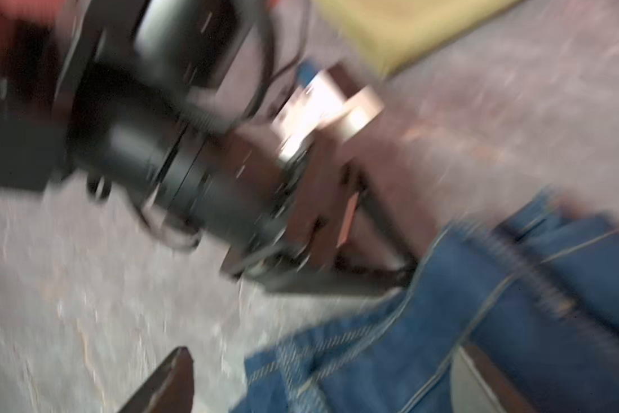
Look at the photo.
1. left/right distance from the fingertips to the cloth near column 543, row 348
111 mm right
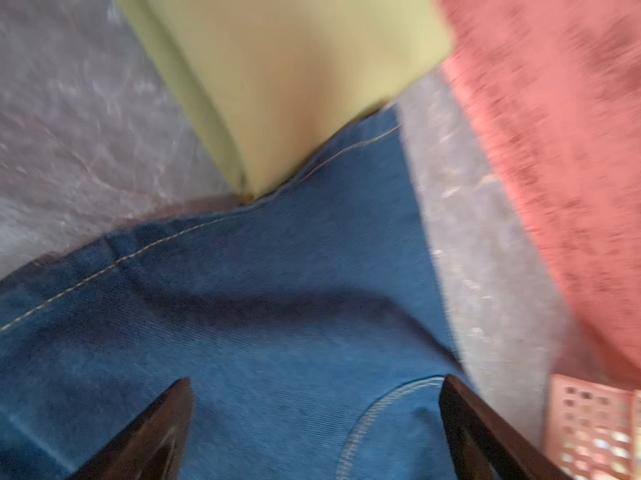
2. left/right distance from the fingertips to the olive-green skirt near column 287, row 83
15 mm left
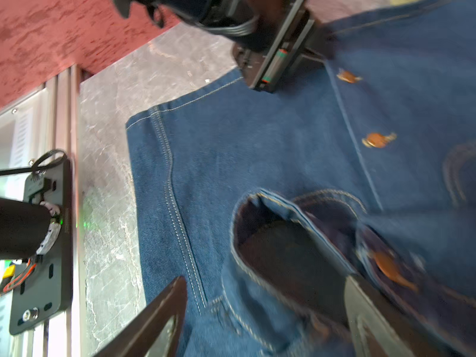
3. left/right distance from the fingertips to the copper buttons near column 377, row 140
107 mm right
